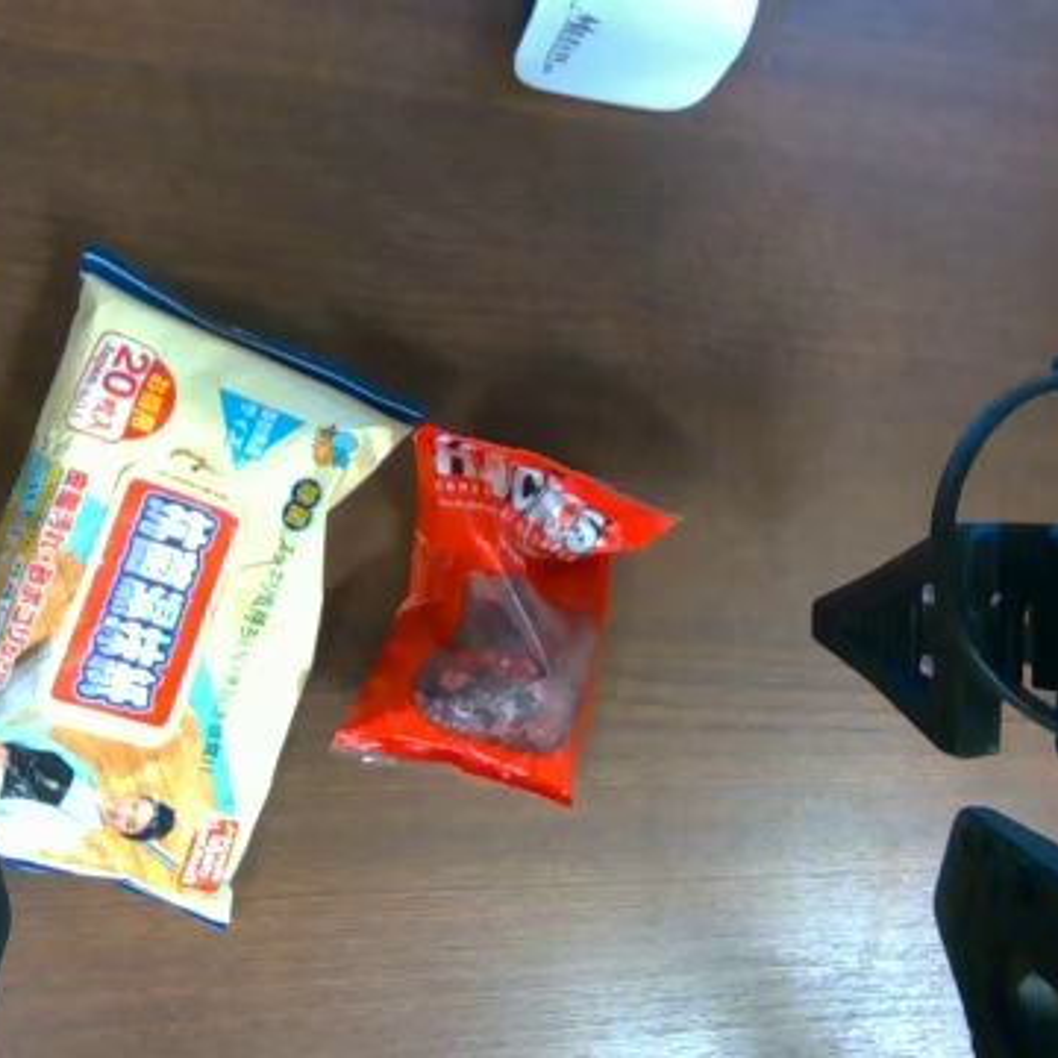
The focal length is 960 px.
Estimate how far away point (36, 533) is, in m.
0.34
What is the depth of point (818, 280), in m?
0.46
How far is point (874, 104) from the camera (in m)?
0.47
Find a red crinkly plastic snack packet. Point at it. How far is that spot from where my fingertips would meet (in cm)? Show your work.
Where the fingertips would meet: at (469, 869), depth ≈ 9.5 cm
Red crinkly plastic snack packet: at (480, 689), depth ≈ 36.1 cm
Forward = object depth - fingertip depth = 36.1 - 9.5 = 26.6 cm
Right of the fingertips ≈ 0.1 cm
Down from the fingertips ≈ 2.6 cm
Distance = sqrt(forward^2 + right^2 + down^2) = sqrt(26.6^2 + 0.1^2 + 2.6^2) = 26.7 cm
